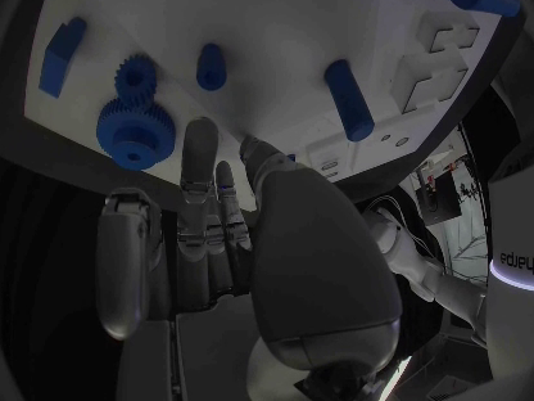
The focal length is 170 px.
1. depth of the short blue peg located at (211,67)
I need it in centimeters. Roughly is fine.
6 cm
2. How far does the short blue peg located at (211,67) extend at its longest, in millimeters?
18 mm
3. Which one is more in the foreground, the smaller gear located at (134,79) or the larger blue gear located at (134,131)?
the smaller gear
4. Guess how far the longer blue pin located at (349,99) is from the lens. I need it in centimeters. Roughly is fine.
8 cm
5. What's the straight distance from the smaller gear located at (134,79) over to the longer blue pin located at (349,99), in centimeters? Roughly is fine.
12 cm
